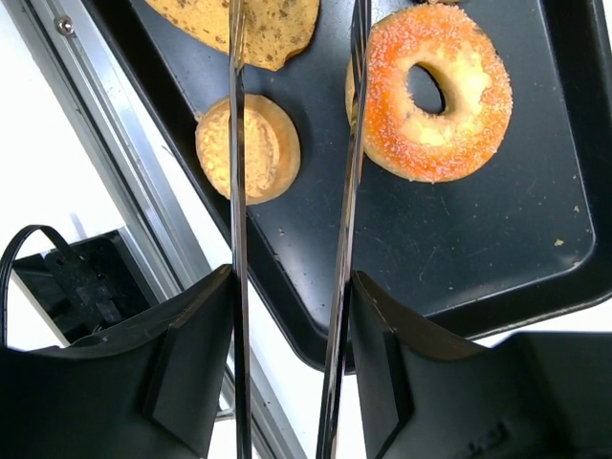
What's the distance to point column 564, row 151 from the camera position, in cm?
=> Roughly 22.7 centimeters
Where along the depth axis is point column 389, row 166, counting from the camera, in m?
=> Roughly 0.221 meters
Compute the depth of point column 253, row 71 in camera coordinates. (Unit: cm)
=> Roughly 22.9 centimeters
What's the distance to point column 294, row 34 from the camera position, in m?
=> Roughly 0.198 meters
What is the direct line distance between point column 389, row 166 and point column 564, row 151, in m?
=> Roughly 0.110 meters
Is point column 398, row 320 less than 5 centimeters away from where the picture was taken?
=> No
